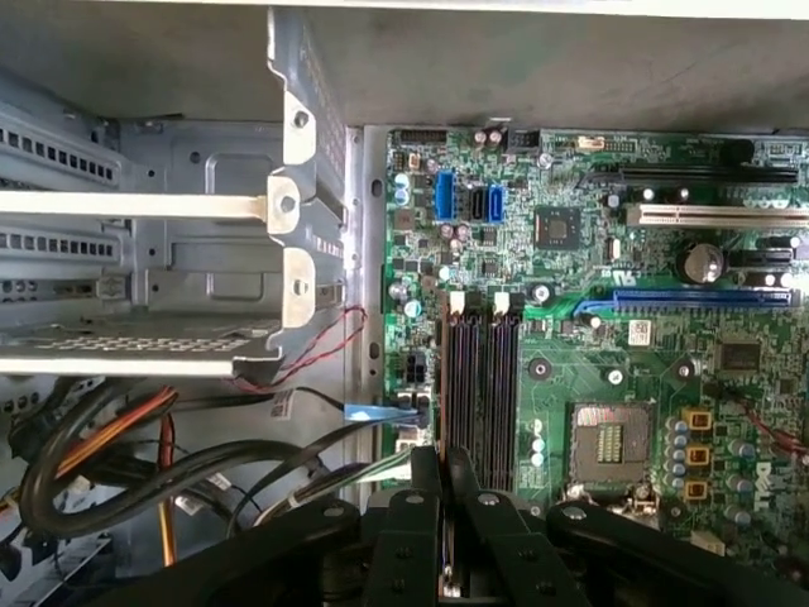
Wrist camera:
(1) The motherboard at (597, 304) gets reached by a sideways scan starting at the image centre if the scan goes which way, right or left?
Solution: right
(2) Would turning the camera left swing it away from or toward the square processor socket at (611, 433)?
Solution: away from
